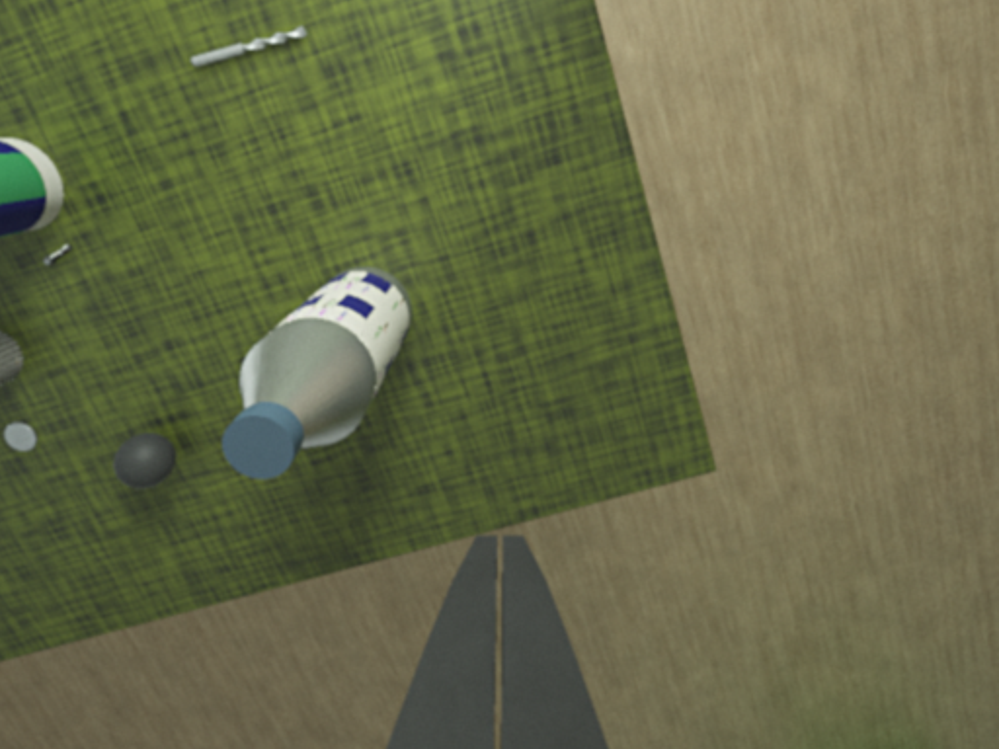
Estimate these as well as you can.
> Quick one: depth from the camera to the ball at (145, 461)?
43.7 cm
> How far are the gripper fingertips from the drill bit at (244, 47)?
37.4 cm
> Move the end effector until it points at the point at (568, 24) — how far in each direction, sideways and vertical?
Right by 4.2 cm; up by 15.4 cm
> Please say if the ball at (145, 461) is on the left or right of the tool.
Left
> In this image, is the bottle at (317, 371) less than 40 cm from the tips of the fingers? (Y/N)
Y
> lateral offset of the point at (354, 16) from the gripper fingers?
Left by 9.3 cm
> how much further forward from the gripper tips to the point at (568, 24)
30.6 cm
